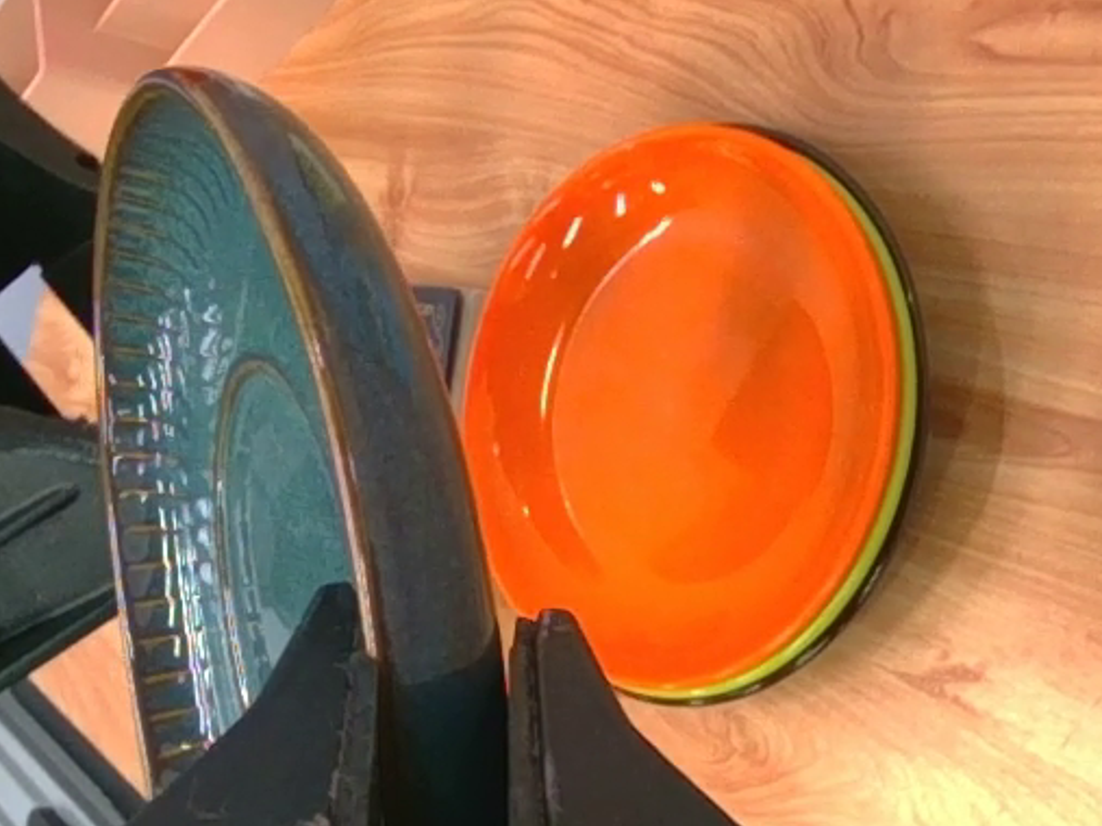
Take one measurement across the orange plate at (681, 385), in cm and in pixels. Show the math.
Physical span: about 15.2 cm
Edge pixels: (684, 127), (684, 696)
Apparent span = 696 - 127 = 569 px
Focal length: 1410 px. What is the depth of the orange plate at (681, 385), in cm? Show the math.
Distance from the camera = focal length * physical span / apparent span = 1410 * 15.2 / 569 = 37.7 cm
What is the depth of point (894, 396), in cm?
32.3
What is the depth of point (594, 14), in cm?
45.7
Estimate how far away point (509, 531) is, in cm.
41.9
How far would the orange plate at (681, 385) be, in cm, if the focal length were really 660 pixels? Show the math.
Distance from the camera = focal length * physical span / apparent span = 660 * 15.2 / 569 = 17.6 cm
